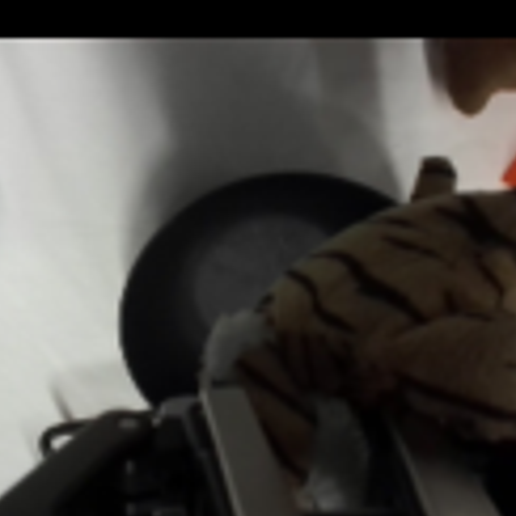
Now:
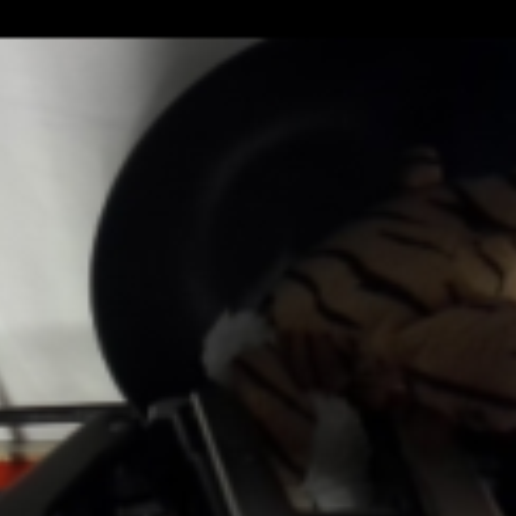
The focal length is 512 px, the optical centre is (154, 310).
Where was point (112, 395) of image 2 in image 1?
[144, 406]
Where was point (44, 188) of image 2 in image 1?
[83, 272]
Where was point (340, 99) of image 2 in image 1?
[268, 200]
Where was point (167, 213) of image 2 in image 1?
[165, 284]
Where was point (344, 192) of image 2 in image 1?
[282, 255]
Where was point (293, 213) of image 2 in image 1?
[251, 271]
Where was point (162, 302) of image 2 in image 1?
[170, 341]
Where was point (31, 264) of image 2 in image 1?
[79, 322]
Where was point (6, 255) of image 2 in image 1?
[62, 318]
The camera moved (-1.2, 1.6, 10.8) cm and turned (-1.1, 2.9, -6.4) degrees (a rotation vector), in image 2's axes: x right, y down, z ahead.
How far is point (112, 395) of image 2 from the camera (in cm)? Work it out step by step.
In image 1: (144, 406)
Lens distortion: small
With the camera's turn undone = (144, 406) rotated by (1.1, -2.9, 6.4) degrees = (108, 393)
Shift in x = 108 − 112 = -4 px, too small to triangulate
Depth ≈ 26.9 cm
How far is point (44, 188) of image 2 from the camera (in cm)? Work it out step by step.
In image 1: (83, 272)
Lens distortion: small
With the camera's turn undone = (83, 272) rotated by (1.1, -2.9, 6.4) degrees = (62, 253)
Shift in y = 253 − 188 = 65 px
Pixels from centre = 253 − 310 = -57 px
Depth = (focal length × move down − pixels from centre × move ahead) ÷ shift = (512 × 1.6 − (-57) × 10.8) ÷ 65 = (819.2 − (-615.6)) ÷ 65 = 1434.8 ÷ 65 = 22.1 cm
